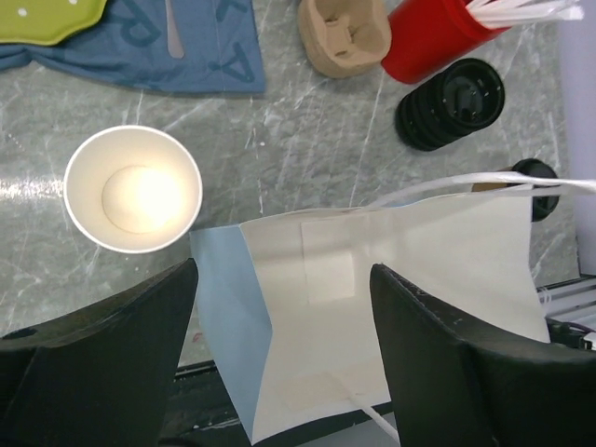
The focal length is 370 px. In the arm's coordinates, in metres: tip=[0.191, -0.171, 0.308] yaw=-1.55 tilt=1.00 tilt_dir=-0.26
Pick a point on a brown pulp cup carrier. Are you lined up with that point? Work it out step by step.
Brown pulp cup carrier: pixel (345, 33)
Going straight down, the gripper lands at: (190, 254)
Error right in the image ≈ 0.182 m
Error up in the image ≈ 0.290 m
Image right, in the arm's axes = (cos(yaw), sin(yaw)) = (cos(-1.55), sin(-1.55)) = (0.021, -1.000)
Image up, in the arm's axes = (-sin(yaw), cos(yaw)) = (1.000, 0.021)
Move = error right · image right + error up · image up = 0.182 · (0.021, -1.000) + 0.290 · (1.000, 0.021) = (0.294, -0.176) m
New position = tip + move = (0.191, -0.171) + (0.294, -0.176) = (0.485, -0.347) m
Distance to move = √(0.294² + (-0.176)²) = 0.343 m
Lined up (within 0.02 m)? 0.343 ≥ 0.02, so no
